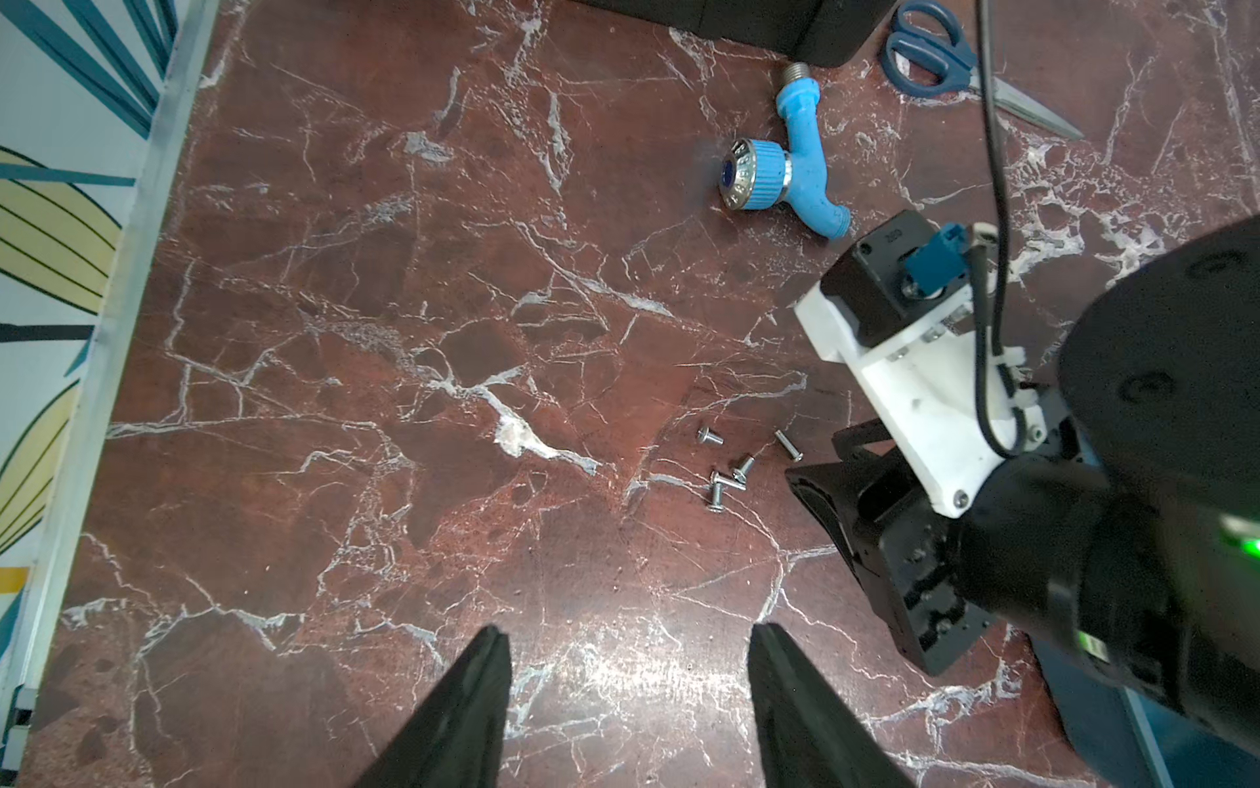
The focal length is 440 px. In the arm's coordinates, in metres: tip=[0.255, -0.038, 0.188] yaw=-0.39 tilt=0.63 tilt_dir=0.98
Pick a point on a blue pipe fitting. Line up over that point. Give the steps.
Blue pipe fitting: at (783, 177)
Spot straight below the gripper: (587, 526)
Offset right in the image ≈ 0.117 m
Offset up in the image ≈ 0.200 m
Image right, in the arm's axes = (cos(yaw), sin(yaw)) = (cos(-0.39), sin(-0.39)) = (0.925, -0.380)
Image up, in the arm's axes = (-sin(yaw), cos(yaw)) = (0.380, 0.925)
Move = offset right × image right + offset up × image up = 0.117 × (0.925, -0.380) + 0.200 × (0.380, 0.925) = (0.184, 0.141) m
Target = tip + move = (0.255, -0.038) + (0.184, 0.141) = (0.439, 0.103) m
Distance to move = √(0.184² + 0.141²) = 0.232 m
Lined up already (within 0.02 m)? 0.232 ≥ 0.02, so no
